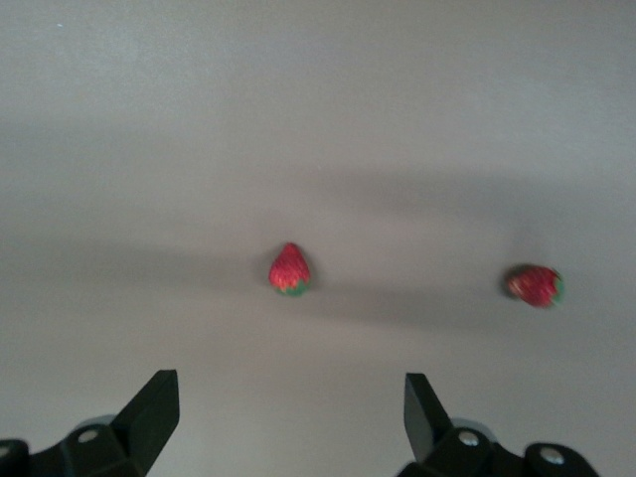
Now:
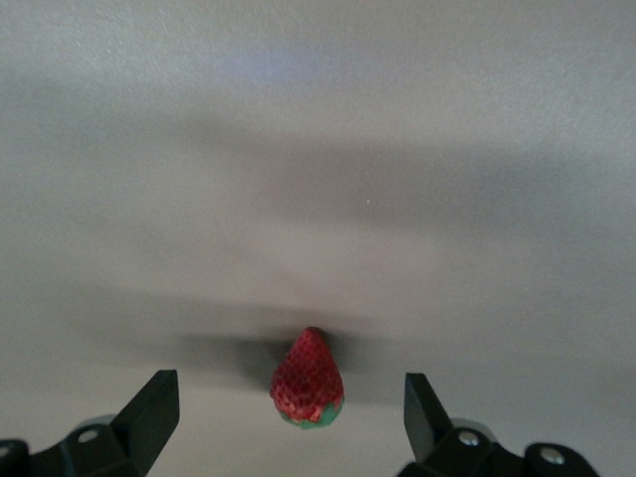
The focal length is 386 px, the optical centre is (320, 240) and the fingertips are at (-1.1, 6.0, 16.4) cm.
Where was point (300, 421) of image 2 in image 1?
[285, 289]
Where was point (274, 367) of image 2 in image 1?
[268, 269]
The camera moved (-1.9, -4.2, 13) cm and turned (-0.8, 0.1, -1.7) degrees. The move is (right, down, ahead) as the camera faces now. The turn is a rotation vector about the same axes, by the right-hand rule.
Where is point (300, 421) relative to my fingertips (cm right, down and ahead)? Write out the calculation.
Same point in image 1: (285, 289)
Lens distortion: small
With the camera's turn undone = (285, 289) rotated by (0.8, -0.1, 1.7) degrees = (283, 282)
Parallax in y = 282 - 421 = -139 px
Pixels from centre = 282 - 240 = 42 px
Depth = (focal length · move down - pixels from centre · move ahead) / parallax = (386 · (-4.2) - 42 · 13) / (-139) = (-1621.2 - 546) / (-139) = -2167.2 / (-139) = 15.6 cm
Right of the camera = (x - centre x) · depth / focal length = (300 - 320) · 15.6 / 386 = -0.8 cm
Down from the camera = (y - centre y) · depth / focal length = (421 - 240) · 15.6 / 386 = 7.3 cm
Offset = (right, down, depth) - fingertips = (-0.8, 7.3, 15.6) - (-1.1, 6.0, 16.4) = (0.3, 1.3, -0.8) cm
If I closed now, would that point be between the fingertips? maybe
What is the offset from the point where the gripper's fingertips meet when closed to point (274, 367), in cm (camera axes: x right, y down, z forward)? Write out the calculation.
Same point in image 1: (268, 269)
Lens distortion: small
With the camera's turn undone = (268, 269) rotated by (0.8, -0.1, 1.7) degrees = (267, 262)
Parallax in y = 262 - 367 = -105 px
Pixels from centre = 262 - 240 = 22 px
Depth = (focal length · move down - pixels from centre · move ahead) / parallax = (386 · (-4.2) - 22 · 13) / (-105) = (-1621.2 - 286) / (-105) = -1907.2 / (-105) = 18.2 cm
Right of the camera = (x - centre x) · depth / focal length = (274 - 320) · 18.2 / 386 = -2.2 cm
Down from the camera = (y - centre y) · depth / focal length = (367 - 240) · 18.2 / 386 = 6.0 cm
Offset = (right, down, depth) - fingertips = (-2.2, 6.0, 18.2) - (-1.1, 6.0, 16.4) = (-1.1, 0.0, 1.8) cm
If I closed now, would that point be between the fingertips? no
